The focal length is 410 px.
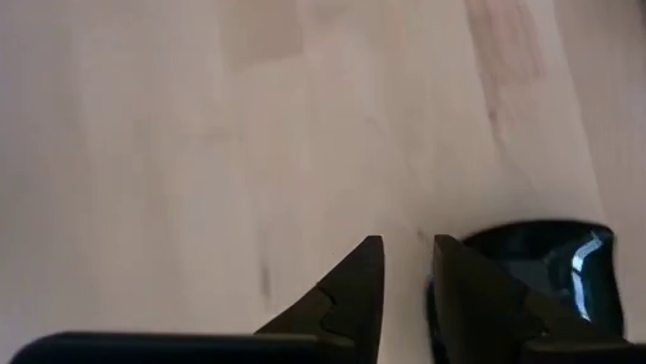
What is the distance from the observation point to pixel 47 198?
0.845 feet

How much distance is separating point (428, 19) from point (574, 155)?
0.367 ft

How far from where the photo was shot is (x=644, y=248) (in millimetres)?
201

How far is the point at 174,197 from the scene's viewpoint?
0.801 ft

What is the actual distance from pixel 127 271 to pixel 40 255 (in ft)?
0.183

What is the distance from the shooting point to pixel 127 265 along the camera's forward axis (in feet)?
0.802

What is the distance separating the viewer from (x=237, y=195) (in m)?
0.238

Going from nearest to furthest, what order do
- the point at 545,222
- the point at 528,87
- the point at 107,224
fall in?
the point at 545,222 < the point at 528,87 < the point at 107,224

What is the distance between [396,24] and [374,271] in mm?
189

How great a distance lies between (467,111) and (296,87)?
0.099 meters

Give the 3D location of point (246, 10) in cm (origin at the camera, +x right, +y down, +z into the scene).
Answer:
(-4.6, -10.3, 24.9)

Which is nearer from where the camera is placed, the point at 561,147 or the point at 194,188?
the point at 561,147

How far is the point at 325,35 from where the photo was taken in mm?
239

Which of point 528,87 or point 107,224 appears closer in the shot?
point 528,87

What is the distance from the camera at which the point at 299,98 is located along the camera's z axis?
0.238 m

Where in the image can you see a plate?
(543, 284)

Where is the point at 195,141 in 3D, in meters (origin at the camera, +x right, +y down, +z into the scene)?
(-0.074, -0.024, 0.246)

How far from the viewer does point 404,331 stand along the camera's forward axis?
0.215m
